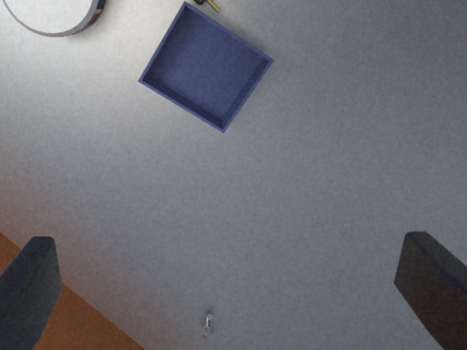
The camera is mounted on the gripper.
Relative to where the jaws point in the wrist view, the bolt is 318 millimetres down.
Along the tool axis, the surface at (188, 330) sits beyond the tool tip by 264 millimetres.
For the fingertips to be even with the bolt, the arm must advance 253 millimetres.
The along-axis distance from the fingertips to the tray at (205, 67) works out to 272 millimetres.
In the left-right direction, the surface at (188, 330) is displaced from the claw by 17 millimetres left.
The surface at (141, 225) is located 332 millimetres from the end effector's fingertips.
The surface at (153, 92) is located 281 millimetres from the end effector's fingertips.
